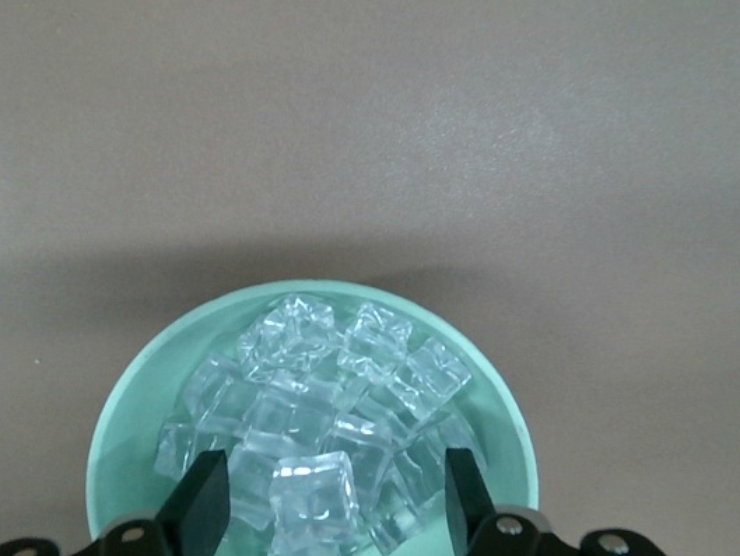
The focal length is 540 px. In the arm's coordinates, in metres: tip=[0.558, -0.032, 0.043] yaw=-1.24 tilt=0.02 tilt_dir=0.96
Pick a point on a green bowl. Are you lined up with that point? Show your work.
Green bowl: pixel (123, 486)
Where the gripper would land: (339, 442)
Gap right in the image ~ -0.068 m
Gap up in the image ~ -0.006 m
Image right, in the arm's axes = (cos(yaw), sin(yaw)) = (cos(-1.24), sin(-1.24)) = (0.325, -0.946)
Image up, in the arm's axes = (-sin(yaw), cos(yaw)) = (0.946, 0.325)
Move = gap right * image right + gap up * image up = -0.068 * (0.325, -0.946) + (-0.006) * (0.946, 0.325) = (-0.028, 0.062) m
Target = tip + move = (0.558, -0.032) + (-0.028, 0.062) = (0.530, 0.030) m
Length of the move = sqrt((-0.028)**2 + 0.062**2) = 0.068 m
Lined up (within 0.02 m)? 0.068 >= 0.02, so no
